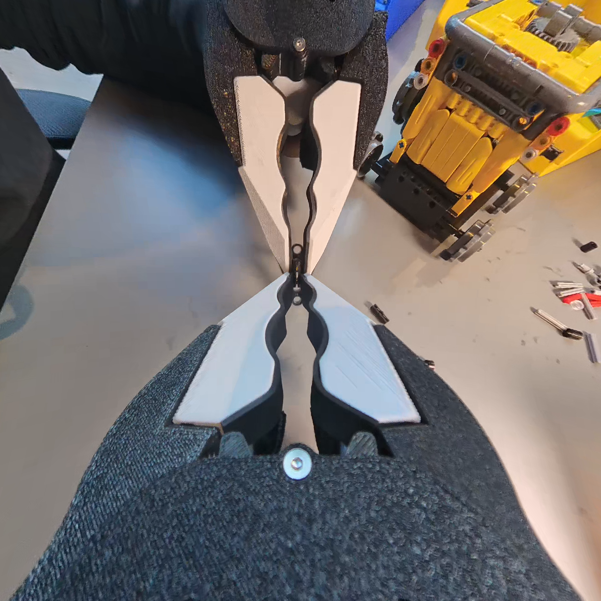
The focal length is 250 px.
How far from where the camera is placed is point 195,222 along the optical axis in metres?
0.200

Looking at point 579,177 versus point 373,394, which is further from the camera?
point 579,177

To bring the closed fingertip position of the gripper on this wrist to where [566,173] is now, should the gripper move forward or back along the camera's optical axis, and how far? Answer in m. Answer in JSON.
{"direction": "forward", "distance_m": 0.124}

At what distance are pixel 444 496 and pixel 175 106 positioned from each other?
13.07 inches

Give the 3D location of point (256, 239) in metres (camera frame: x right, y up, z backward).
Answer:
(-0.035, 0.048, -0.200)

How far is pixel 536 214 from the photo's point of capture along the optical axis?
9.72 inches

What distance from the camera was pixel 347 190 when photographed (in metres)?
0.144

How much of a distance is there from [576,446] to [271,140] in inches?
10.58

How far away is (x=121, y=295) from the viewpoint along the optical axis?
0.170m

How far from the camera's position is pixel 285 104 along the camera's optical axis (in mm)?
128

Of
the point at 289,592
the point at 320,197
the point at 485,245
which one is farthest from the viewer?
the point at 485,245

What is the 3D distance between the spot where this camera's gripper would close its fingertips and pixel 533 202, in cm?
26.8

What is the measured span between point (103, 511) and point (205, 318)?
129 millimetres

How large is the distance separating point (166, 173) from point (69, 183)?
0.238 feet

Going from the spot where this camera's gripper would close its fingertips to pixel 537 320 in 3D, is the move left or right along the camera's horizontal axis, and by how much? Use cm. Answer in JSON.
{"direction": "right", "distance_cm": 18.9}

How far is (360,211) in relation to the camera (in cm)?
22.3

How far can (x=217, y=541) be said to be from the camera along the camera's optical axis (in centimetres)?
4.1

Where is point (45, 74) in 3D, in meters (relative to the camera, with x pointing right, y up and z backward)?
(-0.334, 0.296, -0.330)

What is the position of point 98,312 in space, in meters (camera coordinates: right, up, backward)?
(-0.132, -0.008, -0.165)

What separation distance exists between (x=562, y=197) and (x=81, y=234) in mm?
441

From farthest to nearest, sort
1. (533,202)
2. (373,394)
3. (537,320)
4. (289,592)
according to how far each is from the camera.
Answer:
1. (533,202)
2. (537,320)
3. (373,394)
4. (289,592)

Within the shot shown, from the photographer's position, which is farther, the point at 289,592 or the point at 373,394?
the point at 373,394

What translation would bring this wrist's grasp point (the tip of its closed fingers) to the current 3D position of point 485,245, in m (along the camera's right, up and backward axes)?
(0.164, 0.034, -0.071)

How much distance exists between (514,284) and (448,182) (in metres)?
0.105

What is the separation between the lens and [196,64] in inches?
7.95

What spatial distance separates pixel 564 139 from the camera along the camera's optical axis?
22.5 cm
